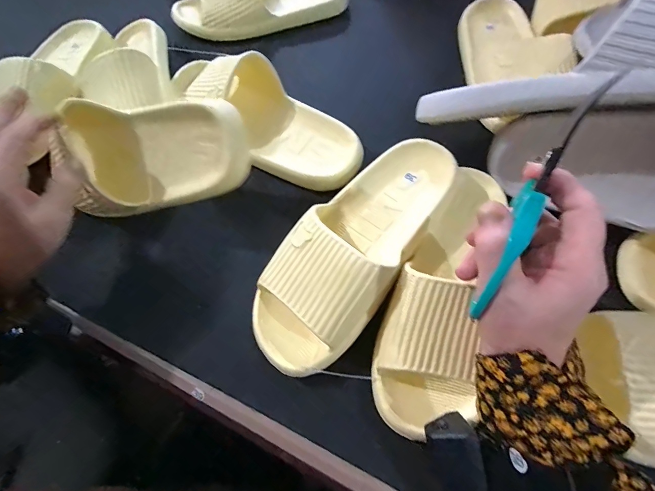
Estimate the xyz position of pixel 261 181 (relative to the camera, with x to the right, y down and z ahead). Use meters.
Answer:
(-0.068, -0.066, 0.363)

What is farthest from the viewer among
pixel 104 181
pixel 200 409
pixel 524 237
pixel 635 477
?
pixel 104 181

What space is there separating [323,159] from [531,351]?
265 mm

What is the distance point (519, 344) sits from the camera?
201mm

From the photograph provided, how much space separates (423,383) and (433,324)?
5.7 cm

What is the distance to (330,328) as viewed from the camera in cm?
26.8

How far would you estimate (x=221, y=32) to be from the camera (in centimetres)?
49.8

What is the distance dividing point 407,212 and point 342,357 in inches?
5.49

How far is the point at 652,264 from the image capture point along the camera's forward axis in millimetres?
317

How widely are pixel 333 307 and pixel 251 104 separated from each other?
0.27 meters

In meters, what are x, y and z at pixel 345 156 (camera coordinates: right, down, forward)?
(0.019, -0.093, 0.368)

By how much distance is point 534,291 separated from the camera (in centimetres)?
19.8

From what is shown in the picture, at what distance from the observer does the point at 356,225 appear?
1.079 ft

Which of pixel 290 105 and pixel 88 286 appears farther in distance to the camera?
pixel 290 105

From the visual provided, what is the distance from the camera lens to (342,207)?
0.33 meters

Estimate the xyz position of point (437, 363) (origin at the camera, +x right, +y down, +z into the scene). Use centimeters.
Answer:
(8.2, 8.7, 26.3)

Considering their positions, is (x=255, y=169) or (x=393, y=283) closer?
(x=393, y=283)

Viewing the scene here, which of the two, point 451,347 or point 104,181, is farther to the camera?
point 104,181

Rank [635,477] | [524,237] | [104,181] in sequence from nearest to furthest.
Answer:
[524,237] < [635,477] < [104,181]

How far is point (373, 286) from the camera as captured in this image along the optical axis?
265 millimetres

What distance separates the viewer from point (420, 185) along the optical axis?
0.33 metres

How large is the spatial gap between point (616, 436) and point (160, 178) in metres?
0.38

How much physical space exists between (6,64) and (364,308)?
1.526ft
